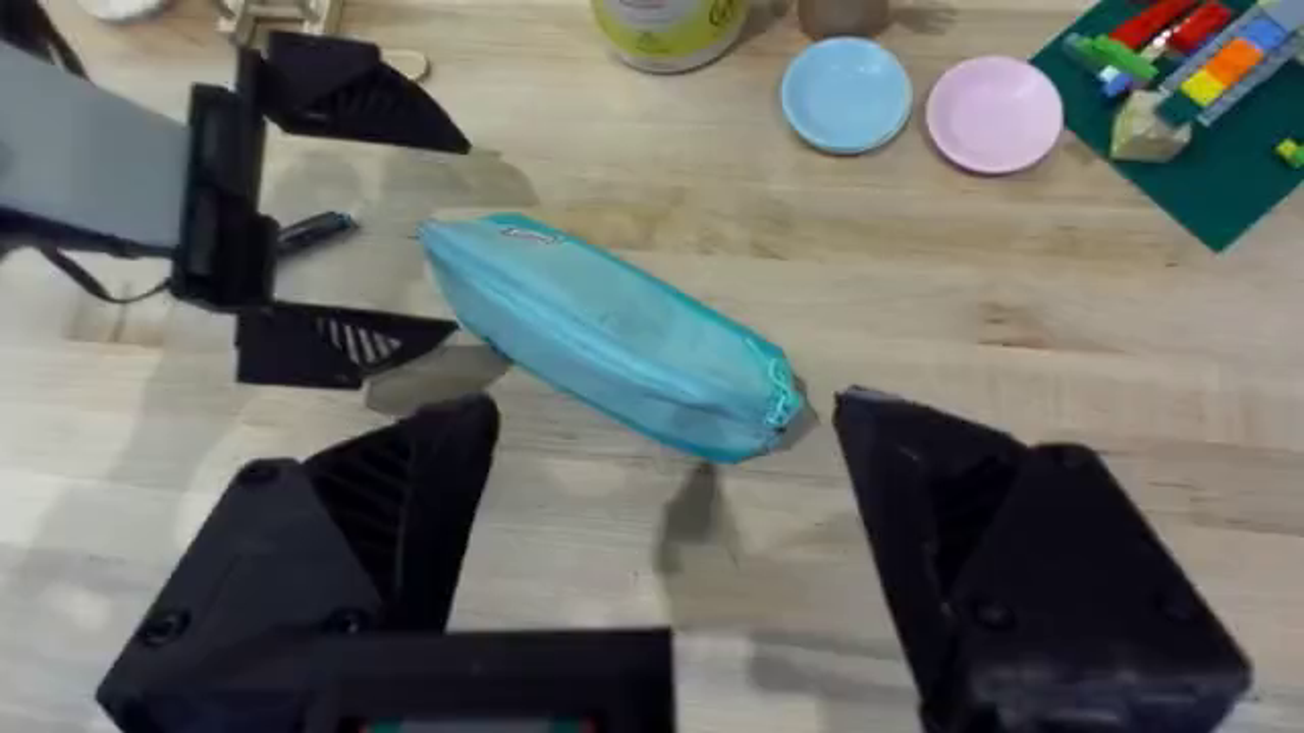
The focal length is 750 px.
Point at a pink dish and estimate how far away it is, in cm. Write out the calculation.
Location: (993, 115)
Opposite edges: (926, 115), (1062, 115)
Apparent size = 1062 - 926 = 136 px
Real size ≈ 8.0 cm
Distance from the camera = focal length × real size / apparent size = 750 × 8.0 / 136 = 44.1 cm
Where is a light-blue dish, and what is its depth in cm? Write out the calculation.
Location: (844, 92)
Opposite edges: (781, 95), (911, 95)
Apparent size = 911 - 781 = 130 px
Real size ≈ 8.0 cm
Distance from the camera = focal length × real size / apparent size = 750 × 8.0 / 130 = 46.2 cm
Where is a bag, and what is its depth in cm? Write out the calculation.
Location: (614, 336)
Opposite edges: (421, 234), (784, 427)
Apparent size = √((784 - 421)² + (427 - 234)²) = 411 px
Real size ≈ 21.3 cm
Distance from the camera = focal length × real size / apparent size = 750 × 21.3 / 411 = 38.9 cm
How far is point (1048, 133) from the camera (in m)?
0.448
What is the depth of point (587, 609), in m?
0.427
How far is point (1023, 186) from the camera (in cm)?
45.4
